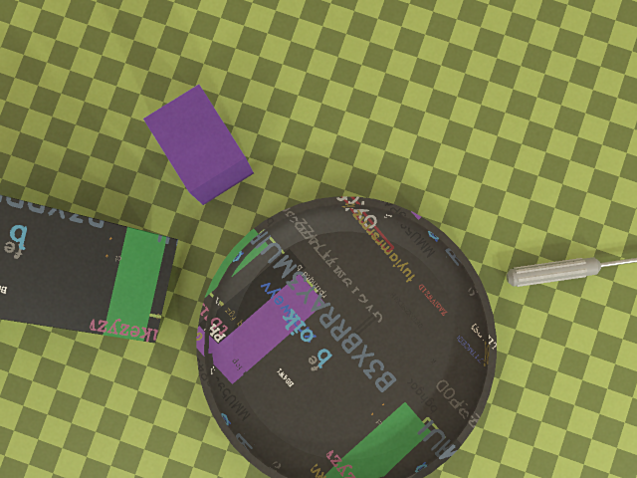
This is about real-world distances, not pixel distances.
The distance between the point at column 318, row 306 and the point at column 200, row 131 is 13.1cm.
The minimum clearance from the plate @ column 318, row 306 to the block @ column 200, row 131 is 3.3cm.
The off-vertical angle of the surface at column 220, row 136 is 90°.
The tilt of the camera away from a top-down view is 6°.
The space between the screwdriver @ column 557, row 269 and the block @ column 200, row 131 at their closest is 17.3cm.
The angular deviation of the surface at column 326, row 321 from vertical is 90°.
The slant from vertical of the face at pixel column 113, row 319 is 48°.
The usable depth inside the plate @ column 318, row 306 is 1.7cm.
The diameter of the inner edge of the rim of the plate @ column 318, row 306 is 17.3cm.
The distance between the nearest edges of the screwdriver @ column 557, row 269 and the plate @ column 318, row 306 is 2.1cm.
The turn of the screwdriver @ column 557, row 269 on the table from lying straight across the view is 8°.
